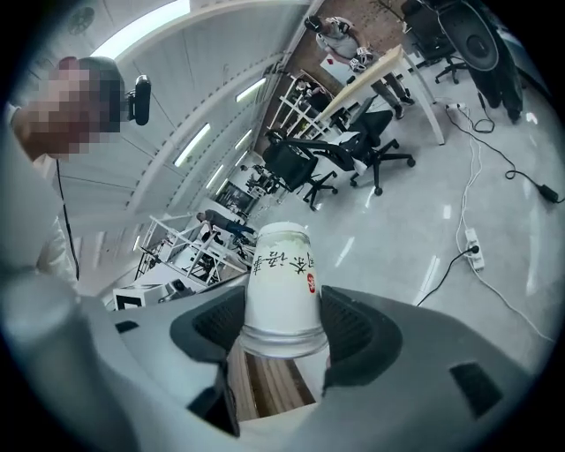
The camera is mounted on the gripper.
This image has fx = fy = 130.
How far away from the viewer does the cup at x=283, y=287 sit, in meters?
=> Approximately 0.086 meters.
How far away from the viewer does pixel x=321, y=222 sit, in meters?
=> Approximately 1.553 meters.
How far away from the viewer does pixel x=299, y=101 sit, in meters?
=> Approximately 3.927 meters.
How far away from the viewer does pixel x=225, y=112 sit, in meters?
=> Approximately 3.350 meters.
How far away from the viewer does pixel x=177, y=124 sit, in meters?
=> Approximately 2.005 meters.
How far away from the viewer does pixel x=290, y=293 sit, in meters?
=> Approximately 0.084 meters.
